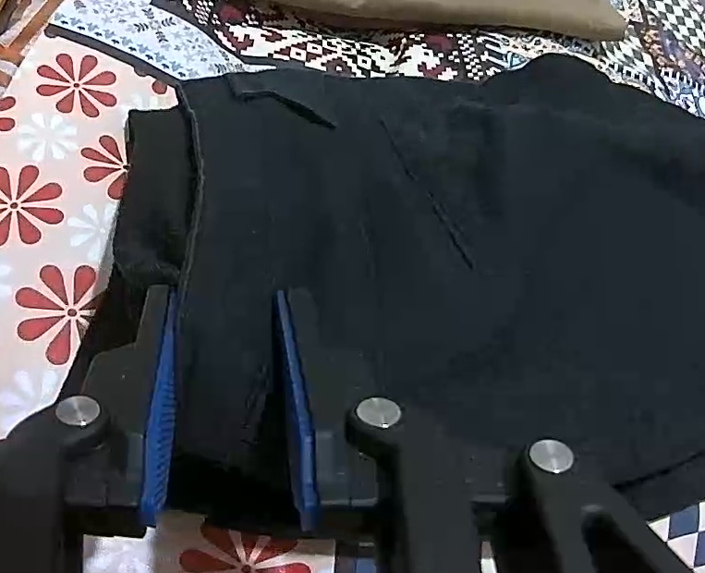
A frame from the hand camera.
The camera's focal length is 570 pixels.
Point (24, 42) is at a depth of 370 mm.
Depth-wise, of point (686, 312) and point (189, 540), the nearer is point (189, 540).
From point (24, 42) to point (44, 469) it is 435 mm.
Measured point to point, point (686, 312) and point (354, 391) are 172 mm apart.
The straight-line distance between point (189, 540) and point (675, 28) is 726 mm.
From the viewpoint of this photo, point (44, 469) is 66 mm away.
